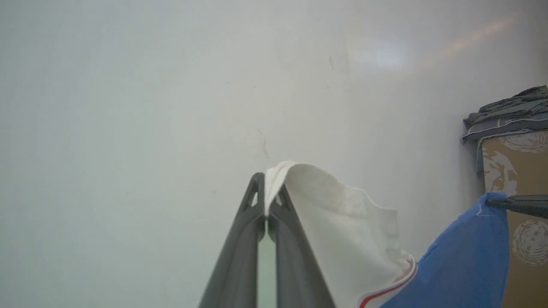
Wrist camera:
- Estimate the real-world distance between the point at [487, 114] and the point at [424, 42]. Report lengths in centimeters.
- About 46.3 cm apart.
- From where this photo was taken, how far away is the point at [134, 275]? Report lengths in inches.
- Roughly 17.4 in from the viewpoint.
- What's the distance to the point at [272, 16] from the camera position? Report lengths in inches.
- Estimated at 26.3 in.
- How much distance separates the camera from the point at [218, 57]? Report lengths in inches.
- I'd estimate 22.9 in.
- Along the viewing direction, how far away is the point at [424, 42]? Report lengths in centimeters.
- About 96.7 cm.
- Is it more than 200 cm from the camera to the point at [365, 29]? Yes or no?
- no
